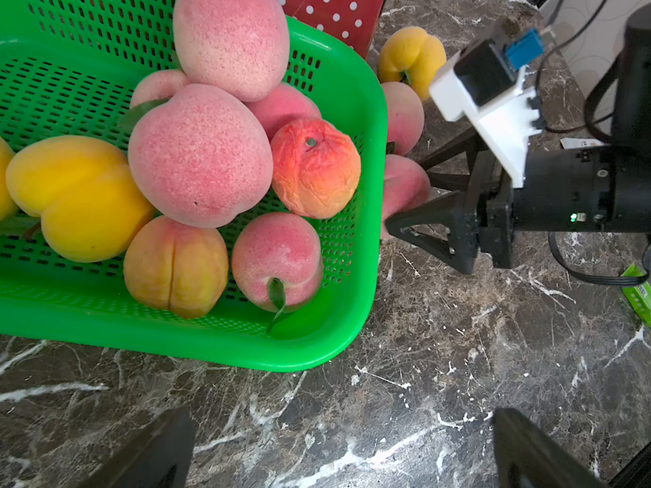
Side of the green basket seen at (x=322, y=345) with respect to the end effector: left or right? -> Left.
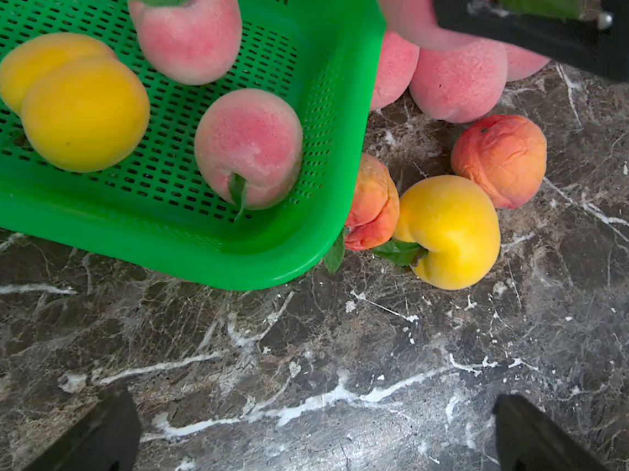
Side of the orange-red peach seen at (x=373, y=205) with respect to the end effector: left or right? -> Right.
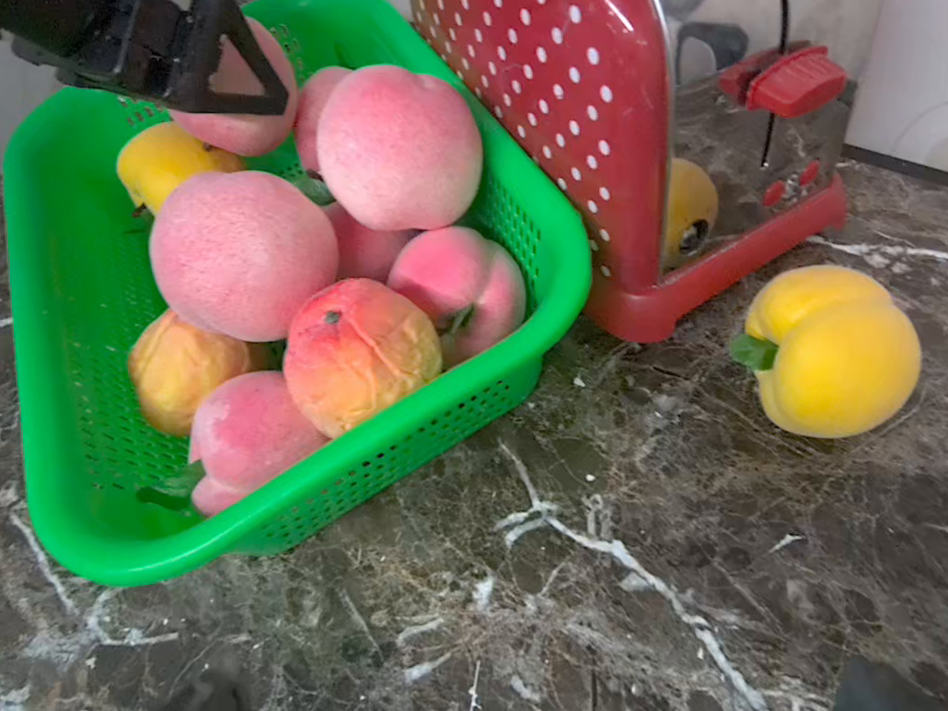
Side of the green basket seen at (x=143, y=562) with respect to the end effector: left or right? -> Left.
